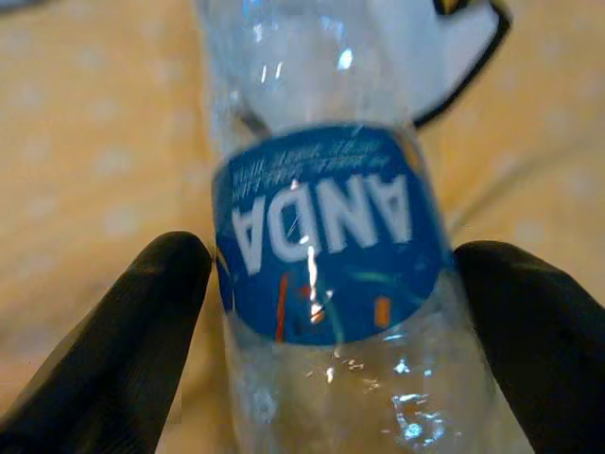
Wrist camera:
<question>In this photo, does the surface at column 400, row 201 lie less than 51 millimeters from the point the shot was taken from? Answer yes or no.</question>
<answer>no</answer>
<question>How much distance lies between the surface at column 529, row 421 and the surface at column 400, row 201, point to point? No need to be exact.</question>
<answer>49 millimeters</answer>
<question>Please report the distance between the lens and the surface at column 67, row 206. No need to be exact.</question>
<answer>115 millimeters</answer>
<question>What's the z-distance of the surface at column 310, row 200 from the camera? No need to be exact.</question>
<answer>81 millimeters</answer>
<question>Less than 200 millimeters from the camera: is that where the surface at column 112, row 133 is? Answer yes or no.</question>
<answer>yes</answer>
